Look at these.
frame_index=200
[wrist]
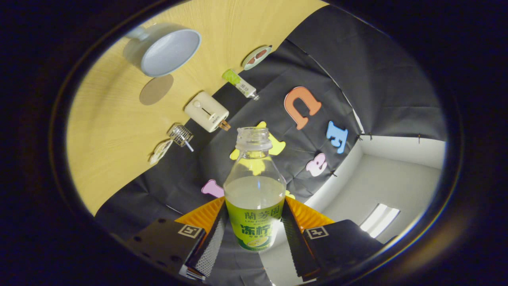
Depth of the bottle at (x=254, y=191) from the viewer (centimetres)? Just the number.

9.9

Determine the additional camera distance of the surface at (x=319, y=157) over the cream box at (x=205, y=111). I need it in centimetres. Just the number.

58.6

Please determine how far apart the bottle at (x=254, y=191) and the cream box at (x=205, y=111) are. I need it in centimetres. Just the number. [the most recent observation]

48.6

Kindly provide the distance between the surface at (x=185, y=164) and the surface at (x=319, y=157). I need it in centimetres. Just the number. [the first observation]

109.4

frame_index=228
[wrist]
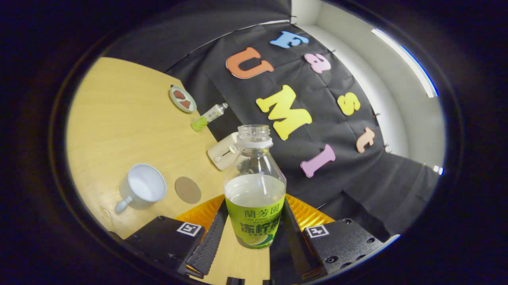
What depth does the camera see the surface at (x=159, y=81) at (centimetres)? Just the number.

47.8

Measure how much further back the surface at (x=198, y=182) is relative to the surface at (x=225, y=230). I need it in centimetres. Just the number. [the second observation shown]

9.4

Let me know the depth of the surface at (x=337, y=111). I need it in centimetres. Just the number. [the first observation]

98.8

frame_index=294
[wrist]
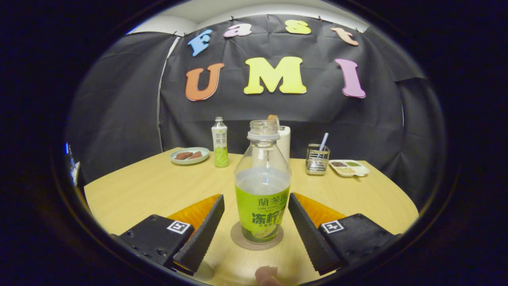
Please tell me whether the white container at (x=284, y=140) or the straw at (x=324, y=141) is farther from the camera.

straw

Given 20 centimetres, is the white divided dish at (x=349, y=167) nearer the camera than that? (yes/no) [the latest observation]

No.

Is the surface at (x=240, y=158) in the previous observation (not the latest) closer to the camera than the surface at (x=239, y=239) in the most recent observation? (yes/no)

Yes.

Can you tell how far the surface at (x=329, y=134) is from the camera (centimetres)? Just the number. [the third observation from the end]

104.5

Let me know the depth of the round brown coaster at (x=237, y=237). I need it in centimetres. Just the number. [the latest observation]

16.2

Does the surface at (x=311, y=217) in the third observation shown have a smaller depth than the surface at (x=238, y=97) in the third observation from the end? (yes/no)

Yes.

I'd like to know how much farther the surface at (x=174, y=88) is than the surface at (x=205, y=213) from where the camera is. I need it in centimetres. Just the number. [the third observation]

63.3

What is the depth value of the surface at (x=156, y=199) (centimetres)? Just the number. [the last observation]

21.9

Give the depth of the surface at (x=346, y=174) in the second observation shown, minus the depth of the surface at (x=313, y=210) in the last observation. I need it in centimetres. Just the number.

75.3

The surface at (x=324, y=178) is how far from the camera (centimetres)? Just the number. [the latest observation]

38.8

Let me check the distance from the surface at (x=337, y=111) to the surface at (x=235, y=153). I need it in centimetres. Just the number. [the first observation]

100.6

